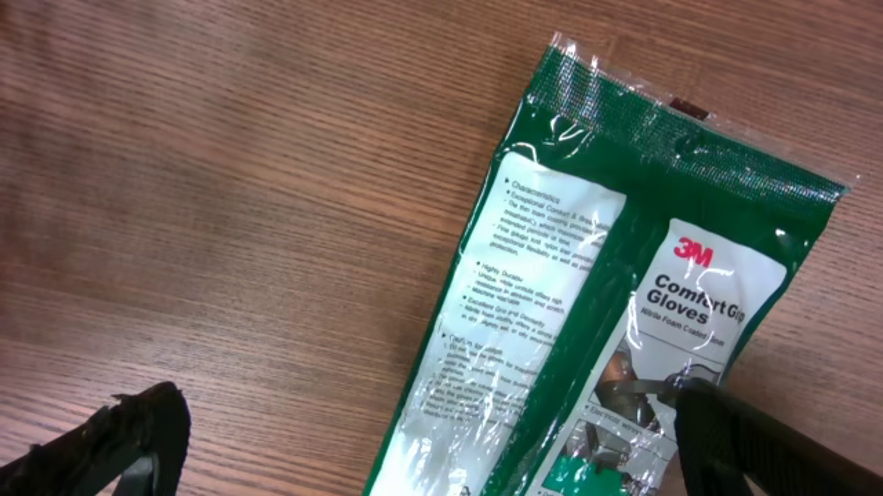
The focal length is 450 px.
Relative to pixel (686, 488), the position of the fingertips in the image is higher.
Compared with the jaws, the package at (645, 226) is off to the right.
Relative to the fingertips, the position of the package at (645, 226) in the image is higher.
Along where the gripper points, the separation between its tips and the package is 9.2 centimeters.
